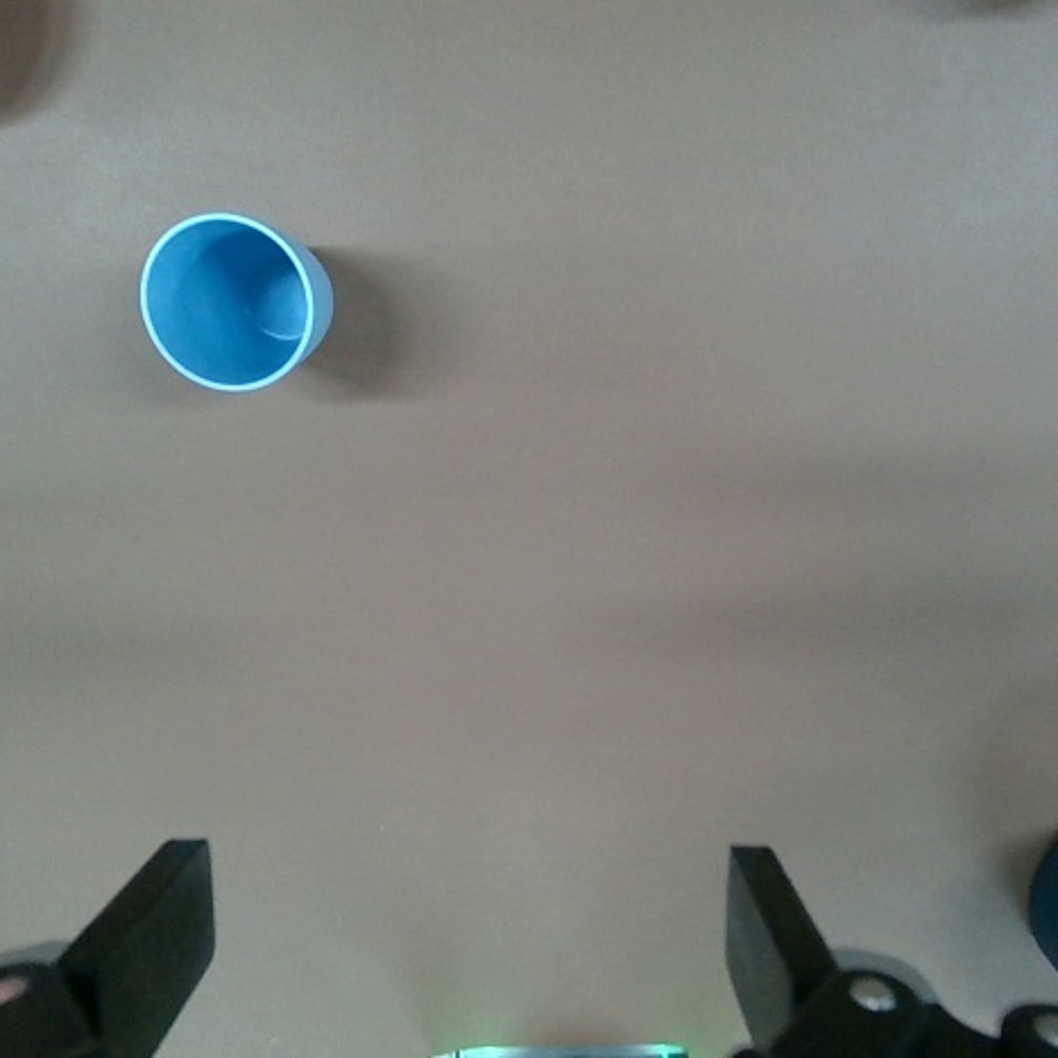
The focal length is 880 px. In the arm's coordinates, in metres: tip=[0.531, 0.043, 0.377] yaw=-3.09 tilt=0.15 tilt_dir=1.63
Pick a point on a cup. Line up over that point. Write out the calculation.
Cup: pixel (236, 295)
Spot straight below the gripper: (509, 479)
Error right in the picture ≈ -0.151 m
Error up in the picture ≈ 0.109 m
Picture right, in the arm's axes = (cos(yaw), sin(yaw)) = (cos(-3.09), sin(-3.09)) = (-0.999, -0.052)
Picture up, in the arm's axes = (-sin(yaw), cos(yaw)) = (0.052, -0.999)
Move = error right · picture right + error up · picture up = -0.151 · (-0.999, -0.052) + 0.109 · (0.052, -0.999) = (0.157, -0.101) m
New position = tip + move = (0.531, 0.043) + (0.157, -0.101) = (0.688, -0.058) m
Distance to move = √(0.157² + (-0.101)²) = 0.187 m
Lined up already (within 0.02 m)? 0.187 ≥ 0.02, so no
